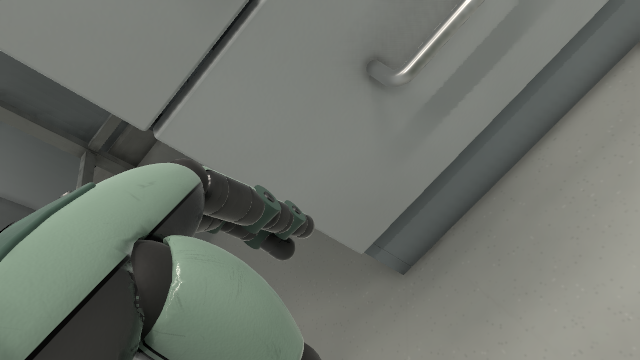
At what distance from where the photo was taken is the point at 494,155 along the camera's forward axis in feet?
1.47

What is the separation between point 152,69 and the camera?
9.90 inches

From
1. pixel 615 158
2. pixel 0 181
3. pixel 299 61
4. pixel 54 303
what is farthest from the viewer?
pixel 0 181

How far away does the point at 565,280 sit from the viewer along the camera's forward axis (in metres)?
0.38

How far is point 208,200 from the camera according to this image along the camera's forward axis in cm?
12.3

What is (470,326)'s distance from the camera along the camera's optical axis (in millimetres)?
421

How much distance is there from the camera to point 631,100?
417mm

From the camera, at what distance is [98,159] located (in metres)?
1.25

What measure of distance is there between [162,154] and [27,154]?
405 millimetres

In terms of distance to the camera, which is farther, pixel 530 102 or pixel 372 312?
pixel 372 312

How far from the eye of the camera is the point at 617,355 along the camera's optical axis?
0.33m

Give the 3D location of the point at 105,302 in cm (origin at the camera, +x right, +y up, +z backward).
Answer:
(-3.2, -1.8, -6.1)

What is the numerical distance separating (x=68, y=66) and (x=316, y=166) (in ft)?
0.60

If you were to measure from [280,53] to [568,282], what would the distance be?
13.11 inches

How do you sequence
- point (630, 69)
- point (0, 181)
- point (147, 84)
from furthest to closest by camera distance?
point (0, 181)
point (630, 69)
point (147, 84)

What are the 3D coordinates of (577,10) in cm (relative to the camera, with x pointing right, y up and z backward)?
(22.5, 14.8, -35.7)

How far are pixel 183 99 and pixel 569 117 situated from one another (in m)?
0.41

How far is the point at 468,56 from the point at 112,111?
27.3cm

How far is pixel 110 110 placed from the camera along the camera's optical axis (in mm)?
255

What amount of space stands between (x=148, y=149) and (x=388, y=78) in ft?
4.11

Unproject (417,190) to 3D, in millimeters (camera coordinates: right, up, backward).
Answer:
(96, -10, -401)

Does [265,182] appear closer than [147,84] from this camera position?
No

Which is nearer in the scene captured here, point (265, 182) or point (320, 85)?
point (320, 85)
